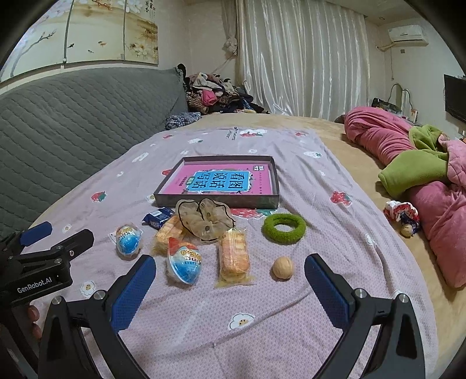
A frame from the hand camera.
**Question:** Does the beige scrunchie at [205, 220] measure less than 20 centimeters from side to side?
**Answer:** yes

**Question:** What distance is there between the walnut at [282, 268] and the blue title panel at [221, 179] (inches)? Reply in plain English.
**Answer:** As the crow flies, the walnut at [282, 268] to the blue title panel at [221, 179] is 12.8 inches.

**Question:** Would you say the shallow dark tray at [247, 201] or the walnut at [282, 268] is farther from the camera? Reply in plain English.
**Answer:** In this photo, of the shallow dark tray at [247, 201] and the walnut at [282, 268], the more distant one is the shallow dark tray.

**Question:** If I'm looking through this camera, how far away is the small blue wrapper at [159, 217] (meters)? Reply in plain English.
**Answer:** The small blue wrapper at [159, 217] appears at a camera distance of 0.347 meters.

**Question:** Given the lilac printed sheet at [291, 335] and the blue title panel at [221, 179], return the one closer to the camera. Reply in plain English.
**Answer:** Between the lilac printed sheet at [291, 335] and the blue title panel at [221, 179], the one that comes first in depth is the lilac printed sheet.

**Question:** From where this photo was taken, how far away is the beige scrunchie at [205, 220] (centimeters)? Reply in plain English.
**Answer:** The distance between the lens and the beige scrunchie at [205, 220] is 32.1 centimeters.

